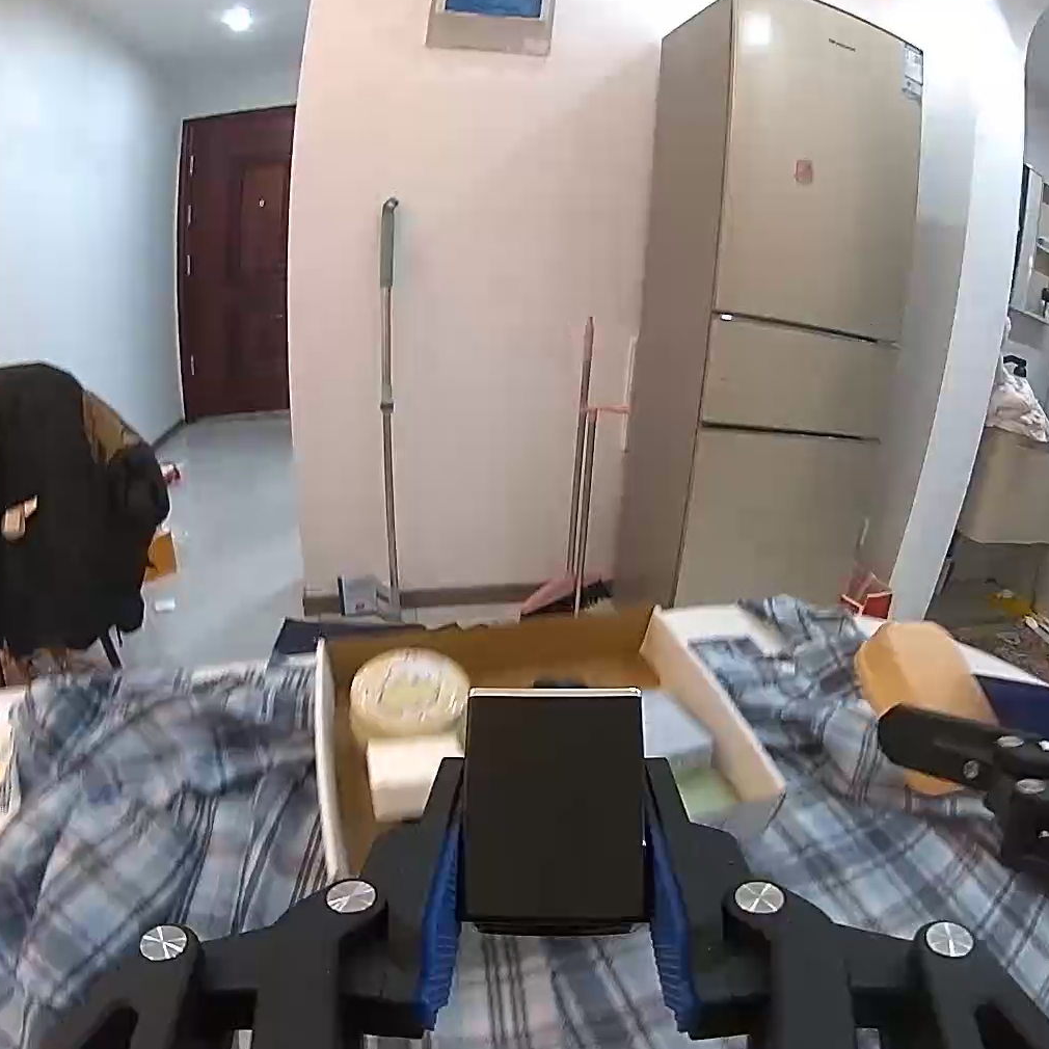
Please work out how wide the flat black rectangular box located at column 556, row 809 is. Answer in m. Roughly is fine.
0.03 metres.

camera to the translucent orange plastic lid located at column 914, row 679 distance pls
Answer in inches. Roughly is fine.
7 inches.

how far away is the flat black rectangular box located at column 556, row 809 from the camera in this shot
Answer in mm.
98 millimetres.

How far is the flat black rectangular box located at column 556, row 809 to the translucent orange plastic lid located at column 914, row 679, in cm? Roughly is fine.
14 centimetres.

